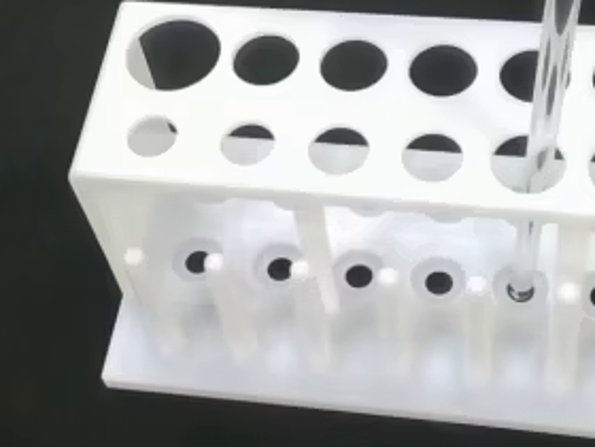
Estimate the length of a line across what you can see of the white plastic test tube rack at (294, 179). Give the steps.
Physical size ~ 13.2 cm
Edge pixels: (447, 420), (468, 22)
Apparent size = sqrt((468 - 447)**2 + (420 - 22)**2) = 399 px
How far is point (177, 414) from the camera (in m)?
0.442
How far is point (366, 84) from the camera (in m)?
0.423
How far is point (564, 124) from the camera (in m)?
0.392
